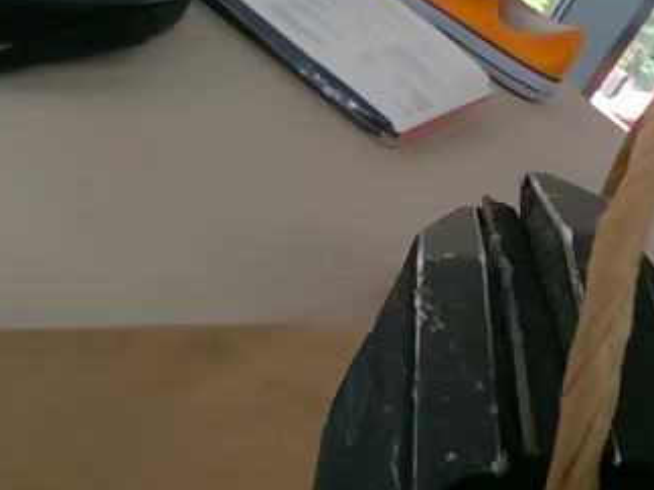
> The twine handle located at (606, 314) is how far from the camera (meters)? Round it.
~0.06 m
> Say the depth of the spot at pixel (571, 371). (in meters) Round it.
~0.06 m
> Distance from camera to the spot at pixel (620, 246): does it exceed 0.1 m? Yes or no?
No
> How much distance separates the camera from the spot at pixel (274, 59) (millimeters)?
~552 mm
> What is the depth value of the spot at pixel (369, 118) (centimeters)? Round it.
~52 cm
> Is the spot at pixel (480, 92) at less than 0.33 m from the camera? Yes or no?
No
